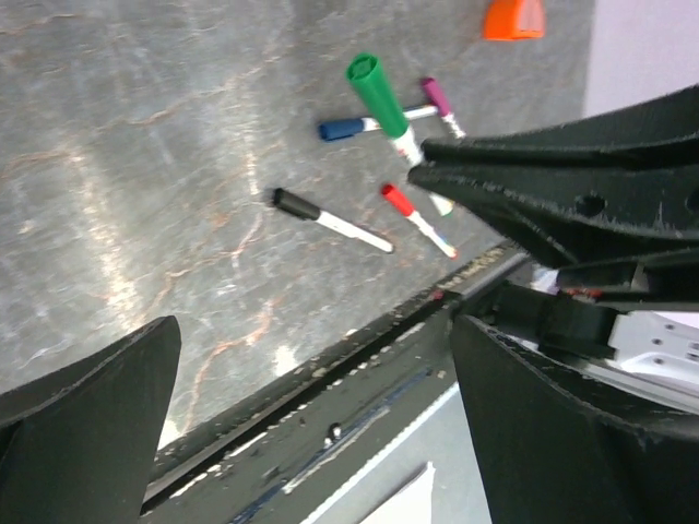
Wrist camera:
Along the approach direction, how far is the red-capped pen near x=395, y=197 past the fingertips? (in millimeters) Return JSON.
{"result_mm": 221}

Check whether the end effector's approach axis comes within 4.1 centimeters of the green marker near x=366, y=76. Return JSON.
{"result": false}

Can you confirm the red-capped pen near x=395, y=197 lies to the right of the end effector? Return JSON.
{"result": true}

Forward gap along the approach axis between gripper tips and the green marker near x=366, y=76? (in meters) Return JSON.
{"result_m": 0.060}

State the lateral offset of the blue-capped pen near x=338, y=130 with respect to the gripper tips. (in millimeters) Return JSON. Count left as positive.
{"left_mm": -15}

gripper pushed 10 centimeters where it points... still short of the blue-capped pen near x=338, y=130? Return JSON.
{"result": true}

